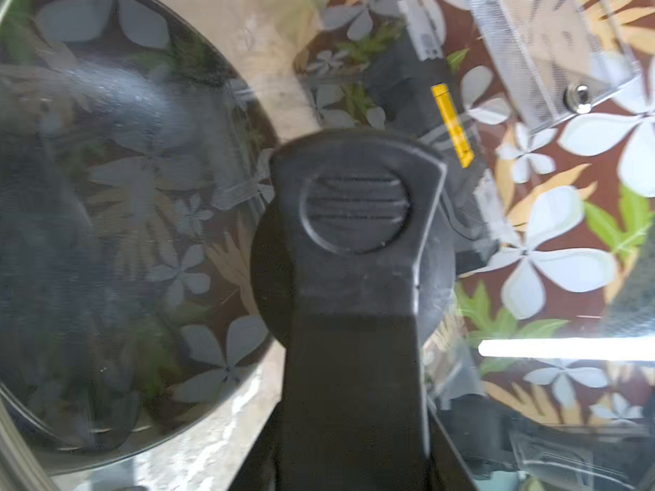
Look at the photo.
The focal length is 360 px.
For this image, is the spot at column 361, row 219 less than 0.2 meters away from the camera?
yep
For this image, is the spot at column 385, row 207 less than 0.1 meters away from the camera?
yep
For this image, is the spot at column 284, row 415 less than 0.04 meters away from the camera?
nope
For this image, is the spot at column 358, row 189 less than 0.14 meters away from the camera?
yep
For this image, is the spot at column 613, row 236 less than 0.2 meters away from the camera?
nope
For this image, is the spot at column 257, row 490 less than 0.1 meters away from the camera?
yep
